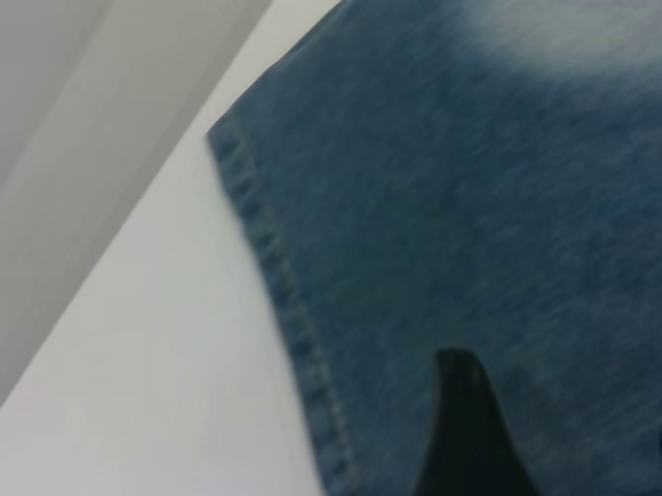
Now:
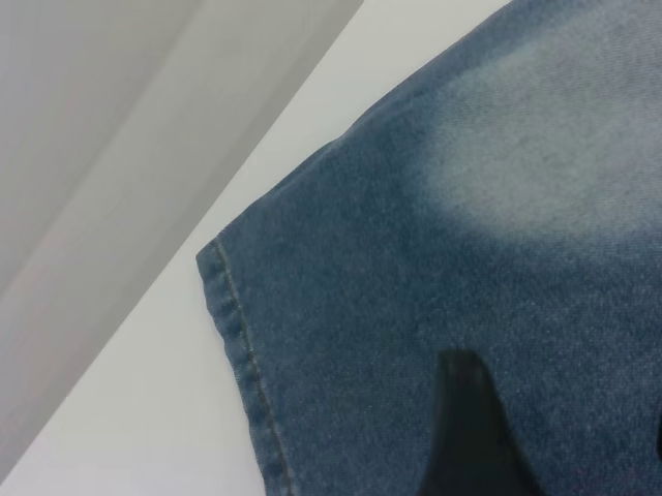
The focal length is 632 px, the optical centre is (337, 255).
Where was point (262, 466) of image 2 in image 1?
[292, 345]
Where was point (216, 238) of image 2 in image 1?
[228, 112]
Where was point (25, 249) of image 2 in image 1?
[20, 140]
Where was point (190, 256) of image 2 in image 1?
[200, 135]
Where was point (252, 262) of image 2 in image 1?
[269, 135]
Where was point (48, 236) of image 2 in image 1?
[43, 124]
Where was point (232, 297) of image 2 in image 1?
[248, 175]
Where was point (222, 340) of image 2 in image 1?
[241, 220]
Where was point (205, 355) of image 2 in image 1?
[223, 238]
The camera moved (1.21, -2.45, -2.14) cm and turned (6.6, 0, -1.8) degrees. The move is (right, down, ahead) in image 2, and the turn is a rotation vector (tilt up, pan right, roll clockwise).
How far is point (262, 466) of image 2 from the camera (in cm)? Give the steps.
Same point in image 1: (292, 345)
Lens distortion: small
With the camera's turn undone = (292, 345) rotated by (-6.6, 0, 1.8) degrees = (287, 419)
Parallax in y = 419 - 466 = -47 px
Pixels from centre = 419 - 255 = 164 px
Depth = (focal length · move down - pixels from centre · move ahead) / parallax = (632 · (-2.45) - 164 · (-2.14)) / (-47) = (-1548.4 - (-350.96)) / (-47) = -1197.44 / (-47) = 25.5 cm
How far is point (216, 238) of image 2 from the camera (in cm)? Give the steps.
Same point in image 1: (228, 112)
Lens distortion: small
With the camera's turn undone = (228, 112) rotated by (-6.6, 0, 1.8) degrees = (233, 184)
Parallax in y = 184 - 238 = -54 px
Pixels from centre = 184 - 255 = -71 px
Depth = (focal length · move down - pixels from centre · move ahead) / parallax = (632 · (-2.45) - (-71) · (-2.14)) / (-54) = (-1548.4 - 151.94) / (-54) = -1700.34 / (-54) = 31.5 cm
